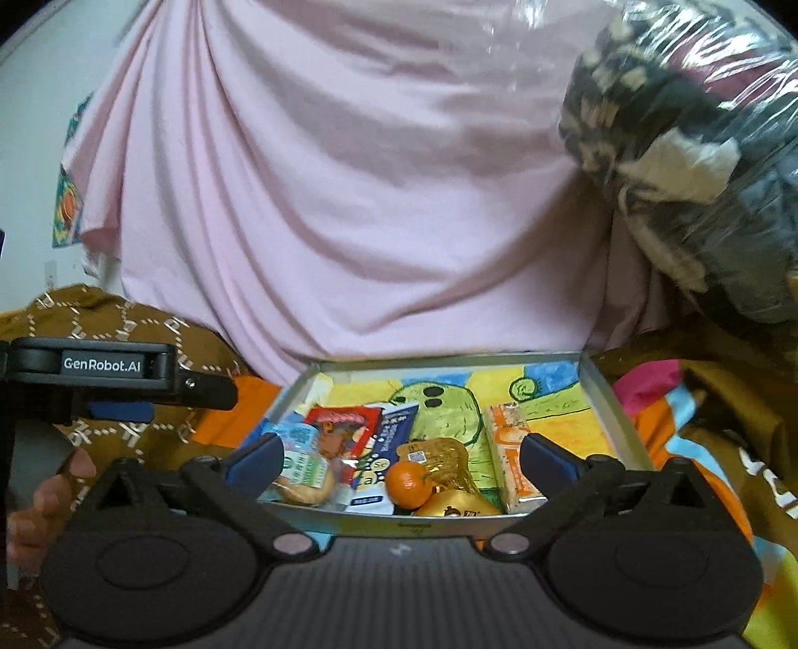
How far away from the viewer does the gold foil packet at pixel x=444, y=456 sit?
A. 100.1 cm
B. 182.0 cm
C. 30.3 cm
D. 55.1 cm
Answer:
C. 30.3 cm
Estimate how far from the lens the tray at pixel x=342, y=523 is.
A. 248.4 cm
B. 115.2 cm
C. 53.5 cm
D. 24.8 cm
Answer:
D. 24.8 cm
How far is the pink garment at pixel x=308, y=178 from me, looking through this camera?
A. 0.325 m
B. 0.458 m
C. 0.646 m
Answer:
B. 0.458 m
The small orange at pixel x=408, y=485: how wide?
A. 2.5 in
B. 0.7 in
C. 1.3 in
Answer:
C. 1.3 in
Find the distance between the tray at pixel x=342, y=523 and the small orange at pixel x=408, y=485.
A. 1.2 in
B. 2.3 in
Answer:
B. 2.3 in
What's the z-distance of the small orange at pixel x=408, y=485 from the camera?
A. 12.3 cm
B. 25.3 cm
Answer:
B. 25.3 cm
